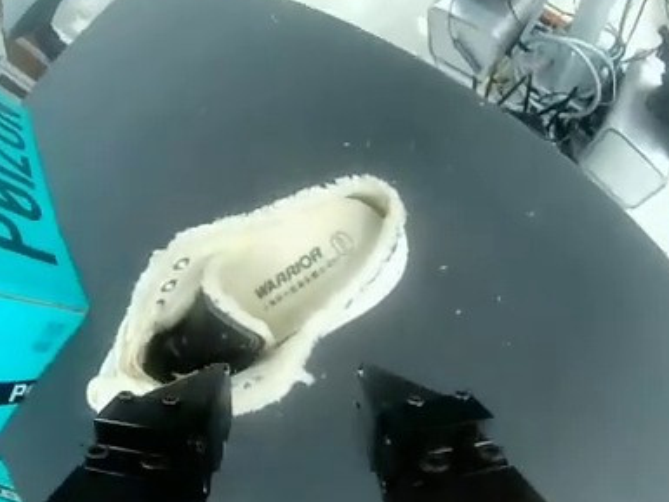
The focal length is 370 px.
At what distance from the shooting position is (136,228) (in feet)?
0.97

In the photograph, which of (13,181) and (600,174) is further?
(600,174)

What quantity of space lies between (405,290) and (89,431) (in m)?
0.31

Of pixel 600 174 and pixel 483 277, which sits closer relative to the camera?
pixel 483 277

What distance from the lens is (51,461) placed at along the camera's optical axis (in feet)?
0.85

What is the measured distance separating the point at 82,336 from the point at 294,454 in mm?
226

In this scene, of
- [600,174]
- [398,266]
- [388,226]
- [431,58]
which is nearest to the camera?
[388,226]

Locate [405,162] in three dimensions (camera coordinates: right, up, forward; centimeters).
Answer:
(5.4, 6.6, 26.6)

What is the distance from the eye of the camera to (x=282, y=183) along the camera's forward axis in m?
0.28

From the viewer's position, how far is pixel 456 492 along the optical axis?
0.07 metres

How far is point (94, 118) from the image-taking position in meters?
0.35

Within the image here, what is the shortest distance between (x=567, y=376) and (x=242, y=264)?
235 mm

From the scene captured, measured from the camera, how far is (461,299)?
0.24 metres

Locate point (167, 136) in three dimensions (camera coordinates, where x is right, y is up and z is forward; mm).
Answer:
(-159, 111, 316)

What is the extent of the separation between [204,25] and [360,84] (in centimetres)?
21.9

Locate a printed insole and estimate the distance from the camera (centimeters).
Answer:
[308, 273], 23.5 centimeters

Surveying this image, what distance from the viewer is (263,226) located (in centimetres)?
20.5

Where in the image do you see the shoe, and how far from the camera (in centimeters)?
(266, 294), 23.6 centimeters

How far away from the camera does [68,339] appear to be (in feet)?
0.94
